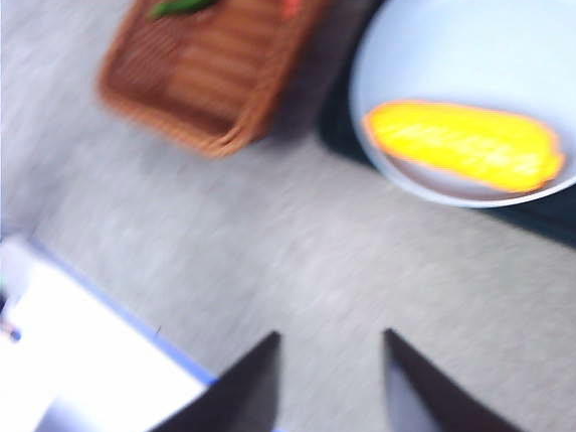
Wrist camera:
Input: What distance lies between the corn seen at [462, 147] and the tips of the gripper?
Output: 21.7 cm
